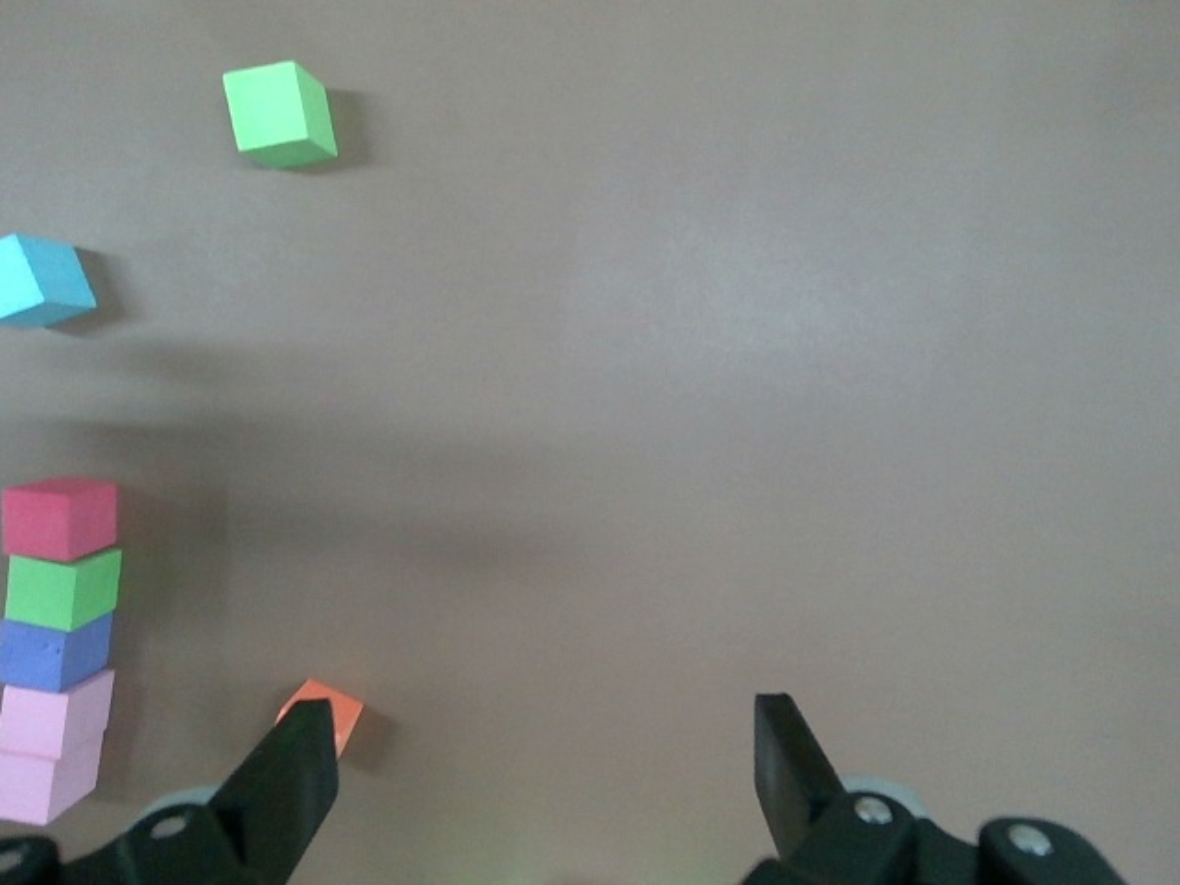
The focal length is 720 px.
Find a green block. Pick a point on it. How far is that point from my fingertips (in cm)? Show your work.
Where the fingertips would meet: at (547, 705), depth: about 16.4 cm
Green block: at (281, 115), depth: about 56.8 cm
Ahead = object depth - fingertip depth = 56.8 - 16.4 = 40.4 cm
Right of the fingertips: about -24.1 cm
Down from the fingertips: about -32.5 cm
Distance = sqrt(ahead^2 + right^2 + down^2) = sqrt(40.4^2 + (-24.1)^2 + (-32.5)^2) = 57.2 cm
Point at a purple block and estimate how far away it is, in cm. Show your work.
Pixel: (43, 659)
Edges: (55, 628), (58, 691)
Span in the image = sqrt((58 - 55)^2 + (691 - 628)^2) = 63 px
Actual span: about 5.8 cm
Distance from the camera = focal length * actual span / span in the image = 720 * 5.8 / 63 = 66.3 cm
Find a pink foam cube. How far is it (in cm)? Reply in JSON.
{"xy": [39, 788], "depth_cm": 64.4}
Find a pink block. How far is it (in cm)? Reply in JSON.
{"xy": [59, 520], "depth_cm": 61.6}
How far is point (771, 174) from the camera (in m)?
0.62
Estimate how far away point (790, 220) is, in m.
0.62
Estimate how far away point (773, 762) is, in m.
0.14
